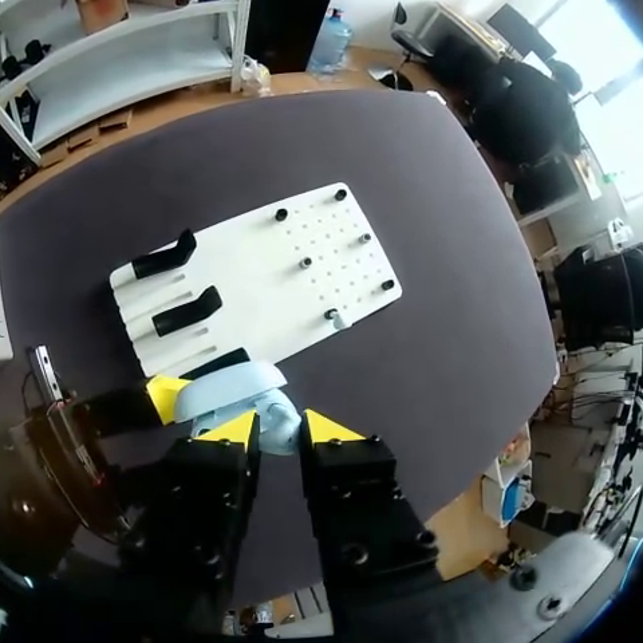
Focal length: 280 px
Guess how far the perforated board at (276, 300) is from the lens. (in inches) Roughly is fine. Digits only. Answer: 11
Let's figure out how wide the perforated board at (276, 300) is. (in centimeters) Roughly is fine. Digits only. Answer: 16
